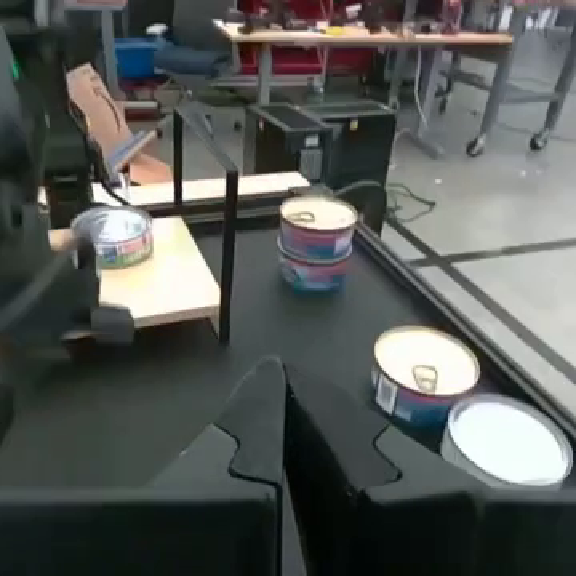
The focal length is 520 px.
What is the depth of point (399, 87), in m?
3.795
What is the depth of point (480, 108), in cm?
417.7
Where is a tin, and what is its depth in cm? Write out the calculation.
Location: (424, 362)
Opposite edges: (372, 376), (479, 376)
Size in pixels = 479 - 372 = 107 px
Actual size ≈ 8.5 cm
Depth = focal length · actual size / size in pixels = 520 · 8.5 / 107 = 41.3 cm
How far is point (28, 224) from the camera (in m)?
0.239
